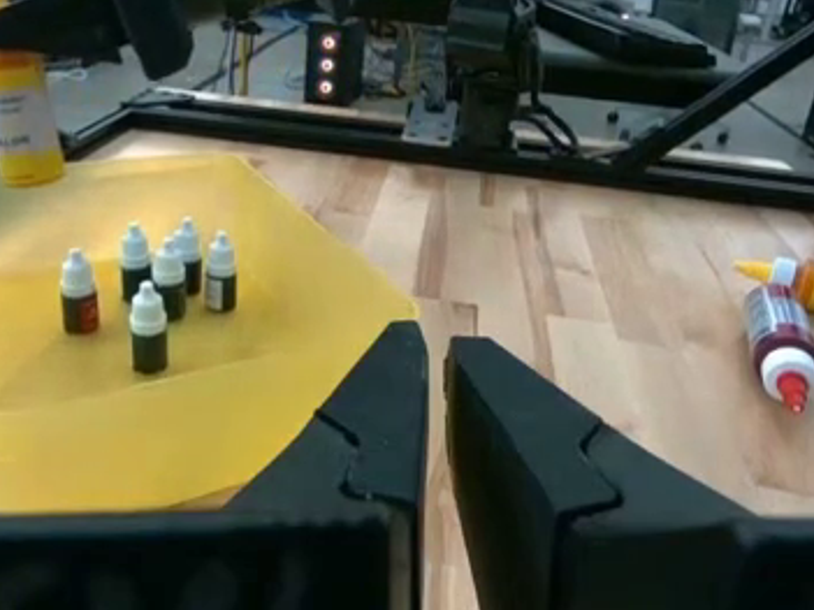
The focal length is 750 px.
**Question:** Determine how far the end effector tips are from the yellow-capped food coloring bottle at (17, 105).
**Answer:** Approximately 0.383 metres.

